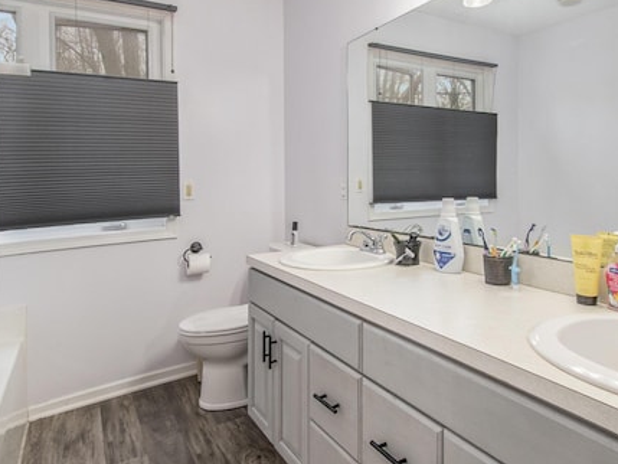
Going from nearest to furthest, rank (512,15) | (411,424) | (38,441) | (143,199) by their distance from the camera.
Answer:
(411,424)
(512,15)
(38,441)
(143,199)

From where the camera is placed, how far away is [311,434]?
4.90ft

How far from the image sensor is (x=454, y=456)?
91 centimetres

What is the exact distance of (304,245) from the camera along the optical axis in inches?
106

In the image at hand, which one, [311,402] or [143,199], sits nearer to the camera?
[311,402]

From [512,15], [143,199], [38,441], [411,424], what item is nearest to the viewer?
[411,424]

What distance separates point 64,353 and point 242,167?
149 centimetres

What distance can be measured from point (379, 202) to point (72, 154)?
1.67 m

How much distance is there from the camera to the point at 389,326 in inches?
43.0

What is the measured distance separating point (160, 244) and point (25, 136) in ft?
2.93

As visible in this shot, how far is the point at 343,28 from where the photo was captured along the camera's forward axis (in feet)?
7.42

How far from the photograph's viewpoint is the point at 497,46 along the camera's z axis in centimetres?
149

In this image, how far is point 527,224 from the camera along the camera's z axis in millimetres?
1399

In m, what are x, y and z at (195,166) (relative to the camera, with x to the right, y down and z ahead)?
(-0.72, -0.42, 2.65)

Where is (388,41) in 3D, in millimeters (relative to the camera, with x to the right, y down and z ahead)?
(384, -918, 1949)

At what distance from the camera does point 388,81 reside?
6.52 ft

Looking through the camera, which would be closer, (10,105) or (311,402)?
(311,402)

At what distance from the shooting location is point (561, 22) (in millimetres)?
1276

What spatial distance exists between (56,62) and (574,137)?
2.50 meters

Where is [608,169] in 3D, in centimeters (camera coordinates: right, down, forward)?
(87, -18, 116)

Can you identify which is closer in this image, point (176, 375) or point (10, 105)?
point (10, 105)

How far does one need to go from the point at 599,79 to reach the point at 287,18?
7.20 feet

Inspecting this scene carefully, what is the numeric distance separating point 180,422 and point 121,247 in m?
1.04
